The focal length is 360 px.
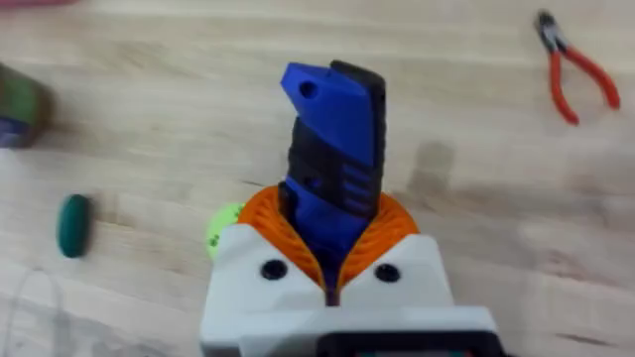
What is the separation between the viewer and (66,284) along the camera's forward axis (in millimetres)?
530

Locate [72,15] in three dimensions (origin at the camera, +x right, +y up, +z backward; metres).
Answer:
(-0.410, 0.260, -0.596)

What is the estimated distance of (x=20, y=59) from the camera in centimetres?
60.9

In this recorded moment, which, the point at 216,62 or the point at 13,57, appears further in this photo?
the point at 13,57

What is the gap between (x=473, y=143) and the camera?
0.429 metres

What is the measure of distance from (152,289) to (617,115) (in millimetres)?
609

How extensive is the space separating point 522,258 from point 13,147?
2.412 feet

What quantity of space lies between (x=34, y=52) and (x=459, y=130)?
68.4cm

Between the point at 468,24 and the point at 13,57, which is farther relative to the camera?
the point at 13,57

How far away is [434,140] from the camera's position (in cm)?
44.0

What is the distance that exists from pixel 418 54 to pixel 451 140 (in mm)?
118

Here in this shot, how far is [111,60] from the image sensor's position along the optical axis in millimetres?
566

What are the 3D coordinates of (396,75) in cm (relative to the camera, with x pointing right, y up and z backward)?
(9.4, 12.3, -46.0)

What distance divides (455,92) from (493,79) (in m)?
0.045

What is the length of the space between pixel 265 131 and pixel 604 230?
410mm

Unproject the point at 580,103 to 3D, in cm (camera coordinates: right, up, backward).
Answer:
(29.1, 7.8, -40.8)

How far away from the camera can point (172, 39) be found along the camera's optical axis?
21.46 inches

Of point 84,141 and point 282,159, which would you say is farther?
point 84,141

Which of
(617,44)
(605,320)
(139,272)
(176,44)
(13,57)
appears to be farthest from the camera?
(13,57)

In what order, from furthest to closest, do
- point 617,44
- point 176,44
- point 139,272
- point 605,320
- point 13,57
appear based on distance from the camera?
point 13,57 → point 176,44 → point 139,272 → point 617,44 → point 605,320

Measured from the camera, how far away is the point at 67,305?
0.524 metres

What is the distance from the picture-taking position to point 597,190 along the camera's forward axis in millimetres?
394

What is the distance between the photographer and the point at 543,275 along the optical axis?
395 millimetres
